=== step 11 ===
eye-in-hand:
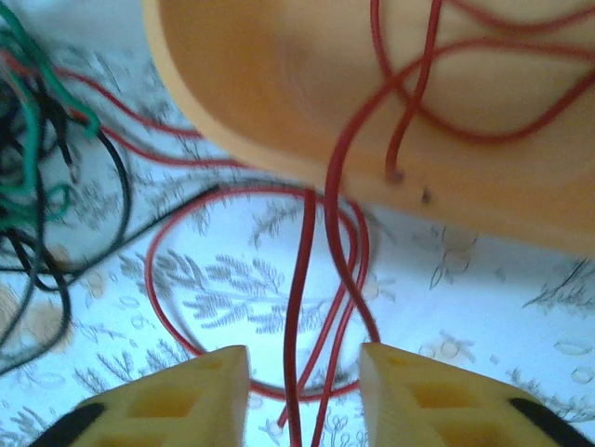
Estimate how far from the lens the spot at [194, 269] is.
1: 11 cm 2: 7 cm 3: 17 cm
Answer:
3
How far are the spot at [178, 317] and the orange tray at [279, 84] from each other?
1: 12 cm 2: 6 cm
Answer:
1
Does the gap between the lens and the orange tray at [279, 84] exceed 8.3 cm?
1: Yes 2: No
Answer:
1
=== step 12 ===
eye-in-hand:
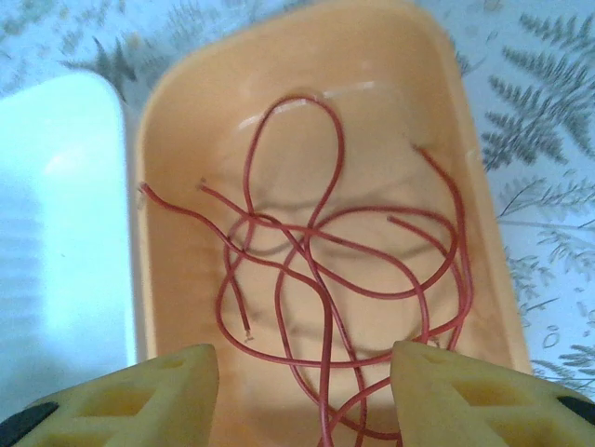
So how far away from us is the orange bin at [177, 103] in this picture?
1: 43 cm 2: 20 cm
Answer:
2
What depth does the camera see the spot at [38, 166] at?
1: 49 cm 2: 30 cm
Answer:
2
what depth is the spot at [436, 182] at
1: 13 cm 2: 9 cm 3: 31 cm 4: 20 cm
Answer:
4
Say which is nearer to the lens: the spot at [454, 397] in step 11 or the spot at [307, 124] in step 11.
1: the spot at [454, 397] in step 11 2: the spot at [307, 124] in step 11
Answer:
1
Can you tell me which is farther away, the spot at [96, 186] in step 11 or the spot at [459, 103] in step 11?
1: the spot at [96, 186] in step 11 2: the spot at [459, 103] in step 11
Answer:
1
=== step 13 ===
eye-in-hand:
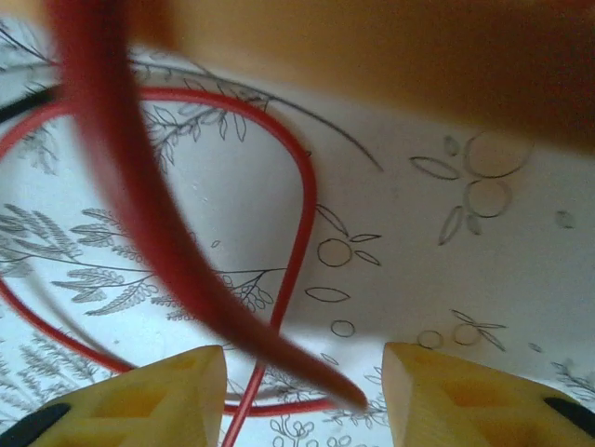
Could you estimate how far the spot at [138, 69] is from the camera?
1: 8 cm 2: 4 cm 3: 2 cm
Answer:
1
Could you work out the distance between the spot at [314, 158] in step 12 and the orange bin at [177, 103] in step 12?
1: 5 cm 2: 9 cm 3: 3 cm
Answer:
2
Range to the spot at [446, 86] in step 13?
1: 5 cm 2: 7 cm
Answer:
2
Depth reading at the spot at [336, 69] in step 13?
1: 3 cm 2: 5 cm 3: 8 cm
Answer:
3
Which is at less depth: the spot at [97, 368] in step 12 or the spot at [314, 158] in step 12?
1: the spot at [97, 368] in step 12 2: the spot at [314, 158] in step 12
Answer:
2
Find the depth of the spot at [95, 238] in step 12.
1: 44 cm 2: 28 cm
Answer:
2
